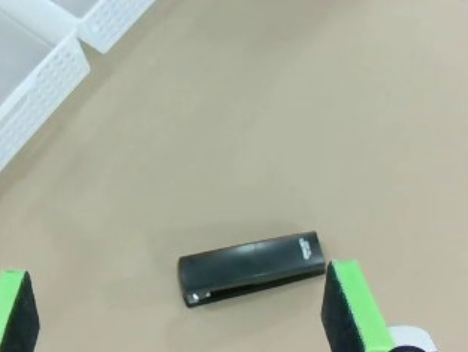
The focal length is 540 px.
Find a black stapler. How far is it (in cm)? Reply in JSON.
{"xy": [254, 268], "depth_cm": 40.1}
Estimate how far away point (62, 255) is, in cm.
48.6
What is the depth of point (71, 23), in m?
0.52
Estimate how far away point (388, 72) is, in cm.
49.1
